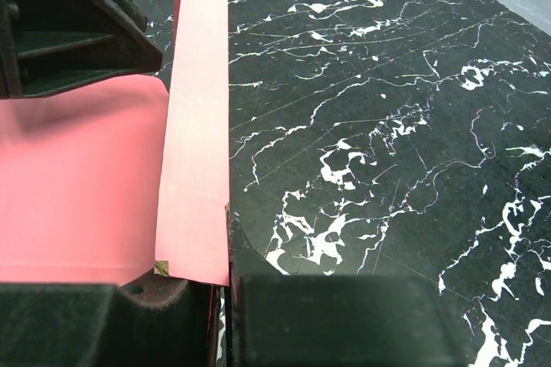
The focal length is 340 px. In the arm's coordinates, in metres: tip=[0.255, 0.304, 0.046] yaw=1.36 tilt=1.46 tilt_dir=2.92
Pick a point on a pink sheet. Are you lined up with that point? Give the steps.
Pink sheet: at (51, 212)
Spot straight below the gripper: (210, 256)
Gap right in the image ≈ -0.082 m
Gap up in the image ≈ 0.015 m
Image right, in the arm's axes = (cos(yaw), sin(yaw)) = (cos(1.36), sin(1.36)) = (0.209, 0.978)
Image up, in the arm's axes = (-sin(yaw), cos(yaw)) = (-0.978, 0.209)
Move = gap right × image right + gap up × image up = -0.082 × (0.209, 0.978) + 0.015 × (-0.978, 0.209) = (-0.032, -0.077) m
Target = tip + move = (0.255, 0.304) + (-0.032, -0.077) = (0.223, 0.227) m
Length of the move = √((-0.032)² + (-0.077)²) = 0.083 m
Lined up (within 0.02 m)? 0.083 ≥ 0.02, so no
